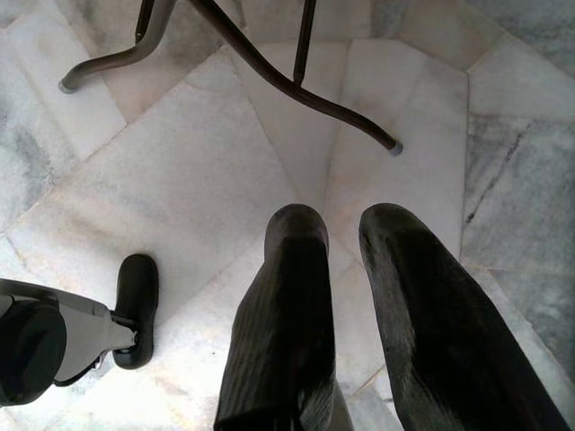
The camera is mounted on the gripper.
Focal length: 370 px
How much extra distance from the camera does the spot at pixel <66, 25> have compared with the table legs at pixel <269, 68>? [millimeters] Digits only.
170
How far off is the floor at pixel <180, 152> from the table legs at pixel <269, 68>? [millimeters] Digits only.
245
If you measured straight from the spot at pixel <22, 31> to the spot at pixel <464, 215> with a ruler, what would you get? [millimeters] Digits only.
879
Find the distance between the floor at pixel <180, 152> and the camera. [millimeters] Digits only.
652
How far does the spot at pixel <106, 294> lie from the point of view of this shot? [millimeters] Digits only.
630
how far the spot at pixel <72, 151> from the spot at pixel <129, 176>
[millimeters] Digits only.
115
